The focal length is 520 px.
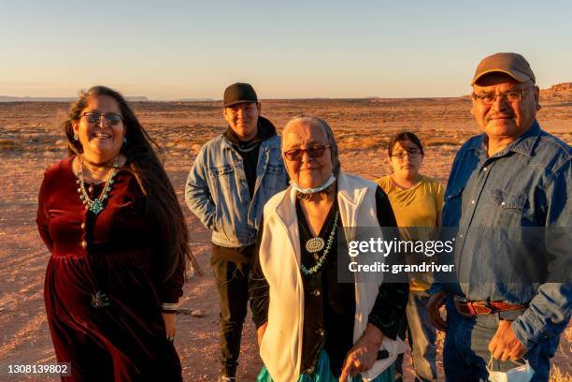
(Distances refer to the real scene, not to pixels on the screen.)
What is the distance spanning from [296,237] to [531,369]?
114 centimetres

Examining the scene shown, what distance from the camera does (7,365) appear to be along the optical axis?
4.49 metres

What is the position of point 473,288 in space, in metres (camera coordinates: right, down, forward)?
(0.85, 0.44, 2.37)

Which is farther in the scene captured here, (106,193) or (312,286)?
(106,193)

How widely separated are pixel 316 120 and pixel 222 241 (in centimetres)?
179

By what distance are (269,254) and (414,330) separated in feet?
5.75

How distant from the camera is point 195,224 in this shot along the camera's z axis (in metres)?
9.67

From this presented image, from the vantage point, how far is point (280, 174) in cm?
386

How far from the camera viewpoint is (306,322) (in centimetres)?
229

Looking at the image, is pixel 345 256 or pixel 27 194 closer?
pixel 345 256

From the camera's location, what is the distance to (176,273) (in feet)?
9.70

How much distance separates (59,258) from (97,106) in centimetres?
84

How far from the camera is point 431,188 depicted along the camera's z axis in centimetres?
384

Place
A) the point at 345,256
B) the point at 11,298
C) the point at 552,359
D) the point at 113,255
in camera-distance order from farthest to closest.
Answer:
the point at 11,298, the point at 552,359, the point at 113,255, the point at 345,256

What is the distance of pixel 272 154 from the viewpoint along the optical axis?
3.91 metres

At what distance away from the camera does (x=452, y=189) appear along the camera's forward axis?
8.76 ft

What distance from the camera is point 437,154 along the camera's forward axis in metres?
20.6

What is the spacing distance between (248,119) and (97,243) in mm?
1641

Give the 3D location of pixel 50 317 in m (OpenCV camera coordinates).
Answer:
(-1.26, 0.68, 2.79)

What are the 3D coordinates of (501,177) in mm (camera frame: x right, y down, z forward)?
(959, -60, 2316)

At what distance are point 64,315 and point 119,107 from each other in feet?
3.78

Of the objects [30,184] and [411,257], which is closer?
[411,257]

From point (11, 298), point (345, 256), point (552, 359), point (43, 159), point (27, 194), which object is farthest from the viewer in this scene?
point (43, 159)
